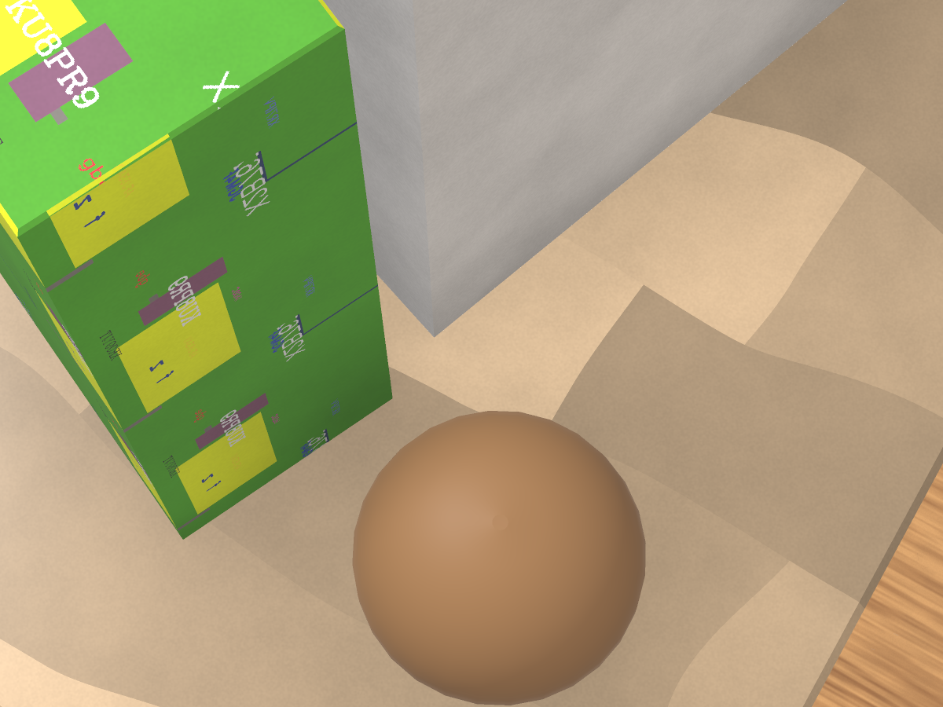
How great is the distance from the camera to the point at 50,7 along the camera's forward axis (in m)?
0.365

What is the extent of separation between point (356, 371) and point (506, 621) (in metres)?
0.075

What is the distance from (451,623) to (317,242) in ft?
0.316

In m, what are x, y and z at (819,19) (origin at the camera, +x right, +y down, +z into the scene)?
(0.091, -0.087, 0.590)

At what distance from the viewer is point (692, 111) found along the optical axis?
573 mm

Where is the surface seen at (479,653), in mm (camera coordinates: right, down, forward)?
(2, 65, 488)

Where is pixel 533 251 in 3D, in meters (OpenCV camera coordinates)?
(0.016, -0.026, 0.570)

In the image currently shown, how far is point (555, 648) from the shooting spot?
0.489m

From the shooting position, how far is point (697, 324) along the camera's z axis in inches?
22.34

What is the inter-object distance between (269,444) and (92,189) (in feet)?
0.587

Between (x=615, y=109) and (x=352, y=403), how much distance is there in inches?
3.71

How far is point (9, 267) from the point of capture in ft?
1.578

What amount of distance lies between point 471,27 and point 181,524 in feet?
0.560

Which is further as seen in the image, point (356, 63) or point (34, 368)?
point (34, 368)

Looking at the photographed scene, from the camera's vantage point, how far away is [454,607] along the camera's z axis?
0.484 meters

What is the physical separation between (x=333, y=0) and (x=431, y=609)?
0.135m

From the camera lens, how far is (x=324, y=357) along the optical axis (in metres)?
0.500

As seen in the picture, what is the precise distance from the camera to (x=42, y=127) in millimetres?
359

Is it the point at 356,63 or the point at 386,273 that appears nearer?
the point at 356,63

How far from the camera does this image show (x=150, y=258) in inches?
15.50
